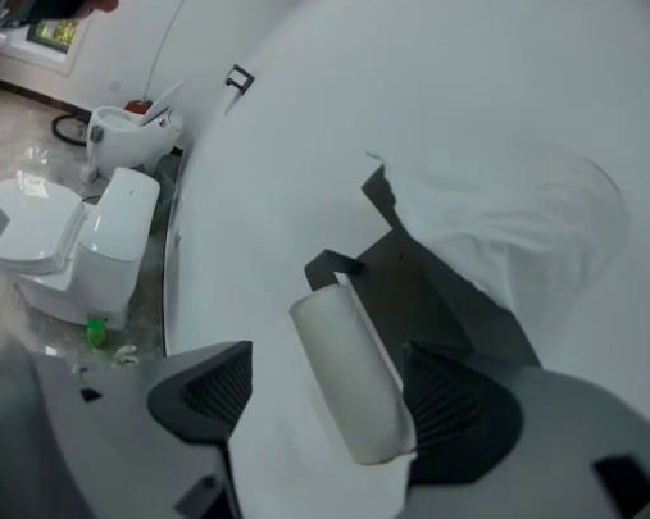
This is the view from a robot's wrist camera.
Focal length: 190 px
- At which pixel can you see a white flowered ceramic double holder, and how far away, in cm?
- can't see any white flowered ceramic double holder
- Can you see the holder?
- yes
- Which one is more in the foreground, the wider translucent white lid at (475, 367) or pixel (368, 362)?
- no wider translucent white lid in this image
